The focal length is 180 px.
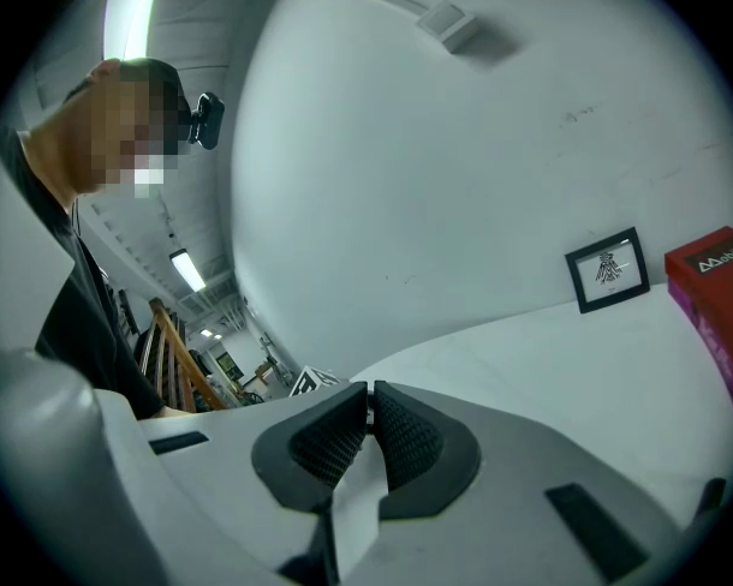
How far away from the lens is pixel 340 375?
1.426 metres

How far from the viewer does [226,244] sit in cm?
211.4

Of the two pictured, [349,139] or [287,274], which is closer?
[349,139]

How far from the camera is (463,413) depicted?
0.218 feet

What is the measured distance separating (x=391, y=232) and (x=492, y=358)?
384 mm

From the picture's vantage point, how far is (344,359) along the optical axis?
3.847 feet

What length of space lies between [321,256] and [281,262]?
46.4cm

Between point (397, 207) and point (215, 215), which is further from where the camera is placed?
point (215, 215)

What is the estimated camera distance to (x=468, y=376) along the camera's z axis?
30.4 cm

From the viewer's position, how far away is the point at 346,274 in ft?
2.276

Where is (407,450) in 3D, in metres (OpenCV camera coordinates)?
(0.020, 0.077, 0.070)

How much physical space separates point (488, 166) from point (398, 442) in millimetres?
417

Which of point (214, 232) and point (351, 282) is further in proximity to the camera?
point (214, 232)

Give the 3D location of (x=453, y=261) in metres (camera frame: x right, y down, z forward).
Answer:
(0.205, -0.076, 0.402)

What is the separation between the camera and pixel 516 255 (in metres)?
0.301

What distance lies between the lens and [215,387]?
2088mm

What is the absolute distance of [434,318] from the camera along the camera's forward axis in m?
0.520

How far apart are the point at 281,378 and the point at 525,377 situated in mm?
4012

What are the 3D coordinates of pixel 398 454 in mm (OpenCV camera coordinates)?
(17, 85, 76)

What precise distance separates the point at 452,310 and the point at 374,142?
1.557 feet

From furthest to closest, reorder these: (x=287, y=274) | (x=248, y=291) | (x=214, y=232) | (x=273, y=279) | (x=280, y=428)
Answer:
(x=248, y=291)
(x=214, y=232)
(x=273, y=279)
(x=287, y=274)
(x=280, y=428)

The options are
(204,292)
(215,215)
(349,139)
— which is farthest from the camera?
(204,292)

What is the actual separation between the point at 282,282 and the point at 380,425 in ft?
4.242
